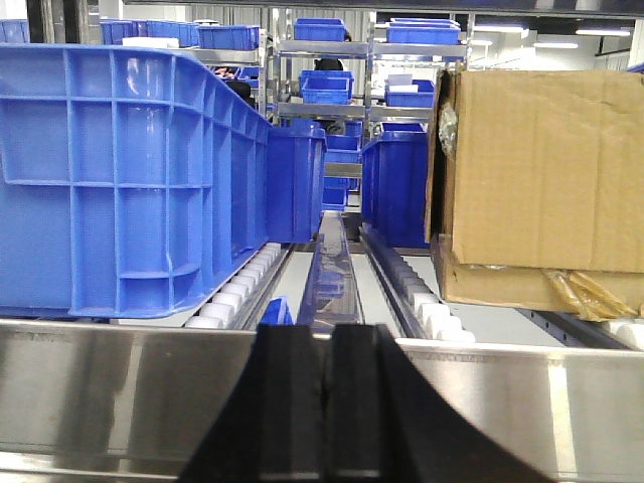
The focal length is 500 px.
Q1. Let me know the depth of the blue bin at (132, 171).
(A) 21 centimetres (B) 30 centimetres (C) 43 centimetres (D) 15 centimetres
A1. (B)

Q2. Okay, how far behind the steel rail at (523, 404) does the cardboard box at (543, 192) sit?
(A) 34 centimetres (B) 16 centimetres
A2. (B)

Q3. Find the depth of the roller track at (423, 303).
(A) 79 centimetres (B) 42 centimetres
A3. (B)

